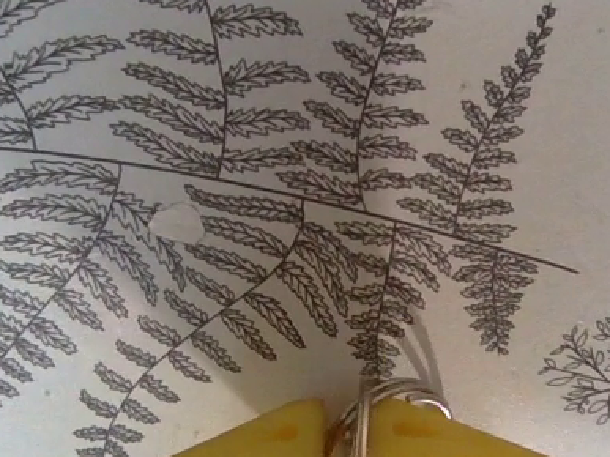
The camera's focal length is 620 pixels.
I'd like the distance from the camera to point 457,114. (Unit: centimeters)
8.1 cm
Give the depth of the key located at 361,442 relative to the camera. (Unit: centimeters)
8.1 cm
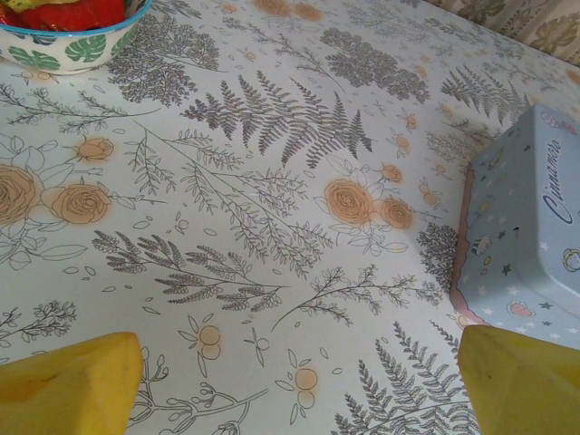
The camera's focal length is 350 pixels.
I'd like the distance from the camera to the tin located at 535,235. (Unit: centimeters)
20.3 cm
Give the depth of point 69,43 relative to the camera. (Unit: centimeters)
19.3 cm
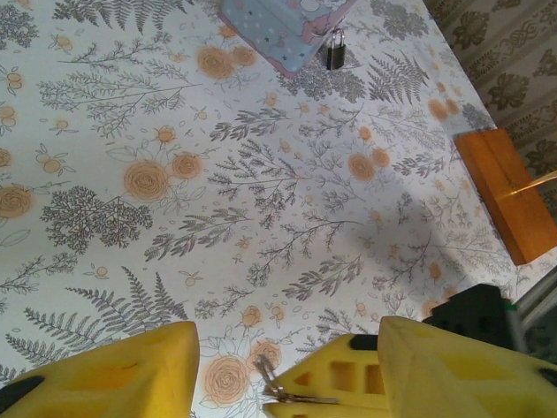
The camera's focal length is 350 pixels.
I'd like the distance from the camera to the flowered tabletop located at 262,174. (Unit: centimeters)
38.1 cm
Give the depth of point 135,262 relative to the camera. (Unit: centimeters)
30.0 cm
